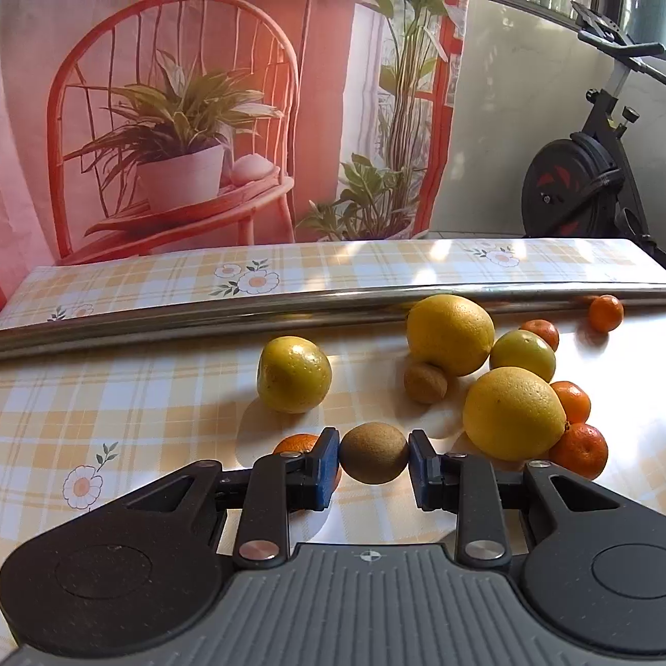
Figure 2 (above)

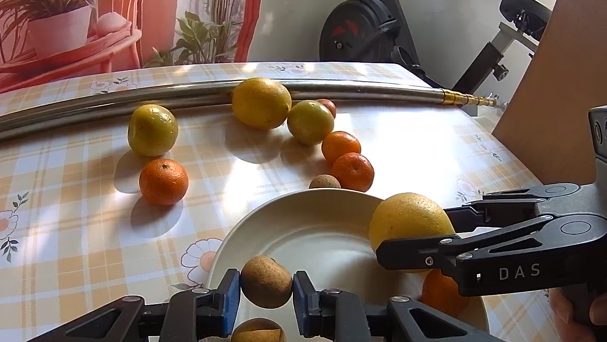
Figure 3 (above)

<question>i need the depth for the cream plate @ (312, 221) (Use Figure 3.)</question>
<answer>236 mm.</answer>
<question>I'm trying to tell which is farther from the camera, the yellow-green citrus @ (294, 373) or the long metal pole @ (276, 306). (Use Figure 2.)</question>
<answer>The long metal pole.</answer>
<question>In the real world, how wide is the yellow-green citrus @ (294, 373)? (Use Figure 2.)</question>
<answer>44 mm.</answer>
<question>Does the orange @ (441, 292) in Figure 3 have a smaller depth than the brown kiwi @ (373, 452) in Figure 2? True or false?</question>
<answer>False.</answer>
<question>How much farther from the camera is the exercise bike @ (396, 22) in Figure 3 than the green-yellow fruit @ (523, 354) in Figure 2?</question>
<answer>751 mm.</answer>
